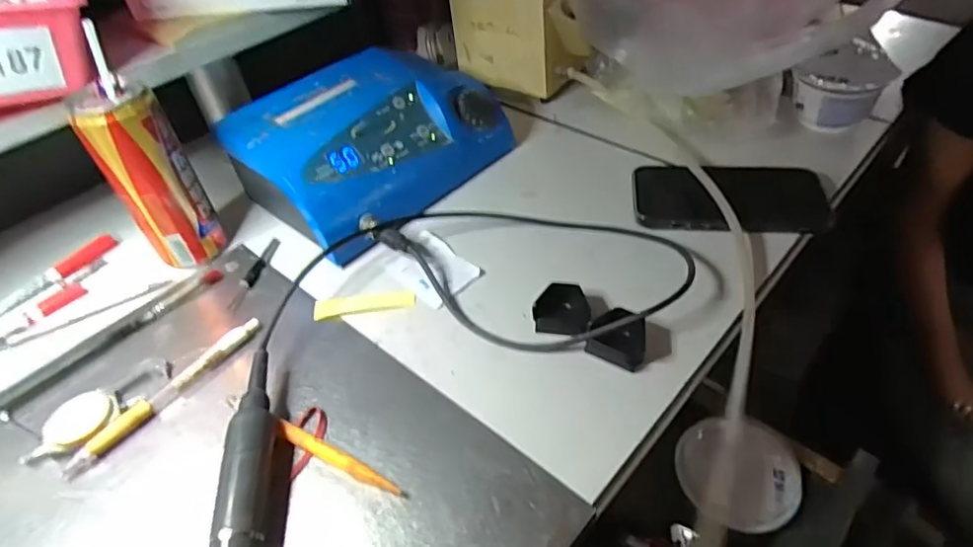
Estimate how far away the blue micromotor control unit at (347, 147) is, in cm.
51.6
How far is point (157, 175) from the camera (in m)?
0.412
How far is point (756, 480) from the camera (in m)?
0.398
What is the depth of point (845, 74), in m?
0.493
